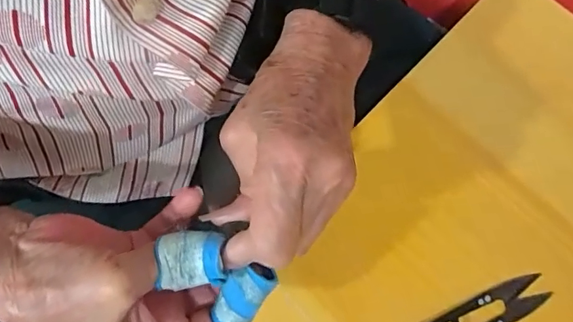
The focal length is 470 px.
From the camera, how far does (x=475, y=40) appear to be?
13.53 inches

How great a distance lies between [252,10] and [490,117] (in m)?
0.190

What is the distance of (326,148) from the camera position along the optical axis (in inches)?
8.16

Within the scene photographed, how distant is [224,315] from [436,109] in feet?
0.671

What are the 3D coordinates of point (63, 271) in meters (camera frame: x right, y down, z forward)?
(-0.097, 0.047, 0.204)

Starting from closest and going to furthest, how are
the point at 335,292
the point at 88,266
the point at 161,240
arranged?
the point at 88,266 < the point at 161,240 < the point at 335,292

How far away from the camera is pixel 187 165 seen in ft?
1.198

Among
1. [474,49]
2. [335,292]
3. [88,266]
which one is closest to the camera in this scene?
[88,266]

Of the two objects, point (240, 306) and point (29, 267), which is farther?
point (240, 306)

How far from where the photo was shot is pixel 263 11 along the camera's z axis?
264 millimetres

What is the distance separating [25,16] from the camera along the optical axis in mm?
192

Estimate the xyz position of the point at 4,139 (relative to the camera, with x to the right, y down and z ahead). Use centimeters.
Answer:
(-17.3, -1.4, 28.0)

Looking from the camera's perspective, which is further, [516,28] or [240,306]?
[516,28]

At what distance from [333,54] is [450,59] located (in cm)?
13.9

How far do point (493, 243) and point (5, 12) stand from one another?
1.024 ft

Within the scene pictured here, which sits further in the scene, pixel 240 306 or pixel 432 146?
pixel 432 146

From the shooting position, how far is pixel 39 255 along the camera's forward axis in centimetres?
21.3

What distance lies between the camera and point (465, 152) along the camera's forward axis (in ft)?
1.095

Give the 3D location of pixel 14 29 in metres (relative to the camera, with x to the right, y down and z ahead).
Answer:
(-0.118, -0.057, 0.194)

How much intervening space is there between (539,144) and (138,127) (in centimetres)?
27.5

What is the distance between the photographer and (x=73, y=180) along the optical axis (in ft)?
1.120

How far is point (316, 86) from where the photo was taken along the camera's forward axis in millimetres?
225

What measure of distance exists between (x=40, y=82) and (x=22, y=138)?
0.234 feet
